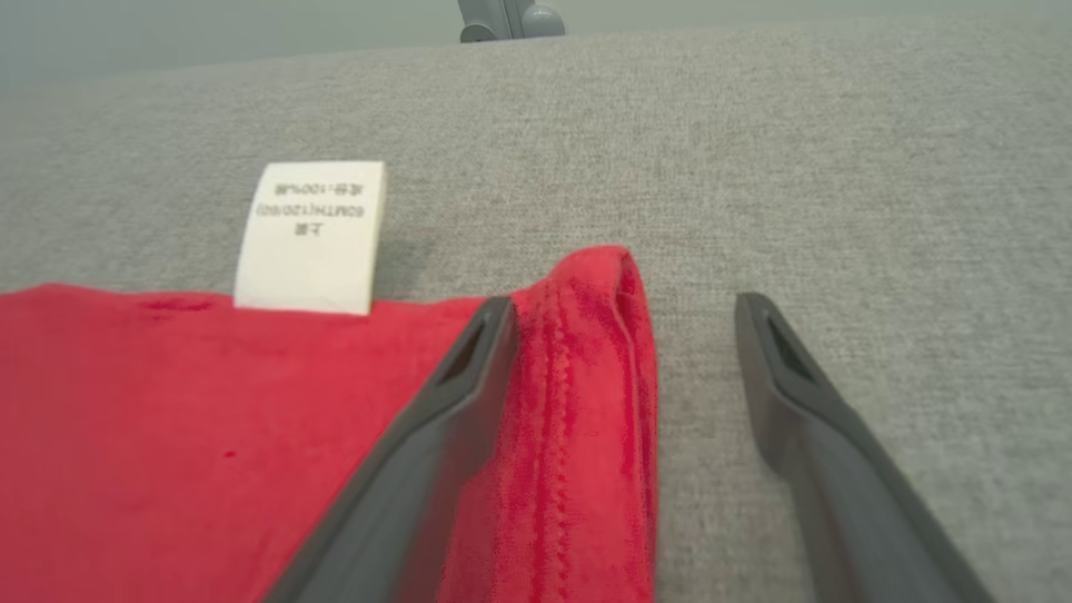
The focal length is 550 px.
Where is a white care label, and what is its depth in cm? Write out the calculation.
Position in the image: (310, 236)
Opposite edges: (303, 310), (316, 161)
Size in the image = √((316 − 303)² + (310 − 161)²) = 150 px
Actual size ≈ 3.1 cm
Distance from the camera = focal length × actual size ÷ size in the image = 550 × 3.1 ÷ 150 = 11.4 cm
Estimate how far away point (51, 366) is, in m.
0.107
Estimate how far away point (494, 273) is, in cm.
12.7
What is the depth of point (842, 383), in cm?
10.0
